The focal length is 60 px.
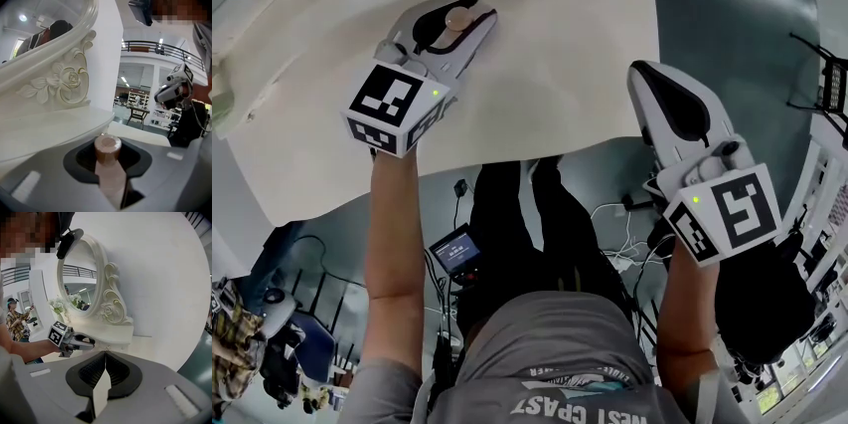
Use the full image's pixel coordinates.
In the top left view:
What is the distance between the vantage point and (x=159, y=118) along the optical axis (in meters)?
2.449

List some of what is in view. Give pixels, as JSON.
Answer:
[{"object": "raised ledge", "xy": [54, 124]}, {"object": "small bottle", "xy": [110, 167]}]

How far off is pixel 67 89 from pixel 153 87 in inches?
101.94

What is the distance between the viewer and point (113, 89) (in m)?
0.689

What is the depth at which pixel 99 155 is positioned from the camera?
76mm

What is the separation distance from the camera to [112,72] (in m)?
0.565

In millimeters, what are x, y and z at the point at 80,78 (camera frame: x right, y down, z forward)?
(-87, -96, 197)

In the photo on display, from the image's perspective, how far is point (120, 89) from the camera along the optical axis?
4.976 m

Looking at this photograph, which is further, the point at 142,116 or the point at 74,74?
the point at 142,116

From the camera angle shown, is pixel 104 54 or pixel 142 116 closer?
pixel 104 54

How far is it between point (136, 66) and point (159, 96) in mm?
2995

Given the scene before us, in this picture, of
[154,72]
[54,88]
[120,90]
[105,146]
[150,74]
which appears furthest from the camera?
[120,90]

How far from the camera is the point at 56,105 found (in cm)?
15.1

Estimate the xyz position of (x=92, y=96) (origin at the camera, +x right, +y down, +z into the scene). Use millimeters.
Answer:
(-76, -53, 346)

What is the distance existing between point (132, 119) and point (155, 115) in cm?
119.0

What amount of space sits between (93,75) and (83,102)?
0.162 meters

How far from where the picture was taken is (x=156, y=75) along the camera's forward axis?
1766 millimetres

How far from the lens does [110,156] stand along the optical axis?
0.075 metres
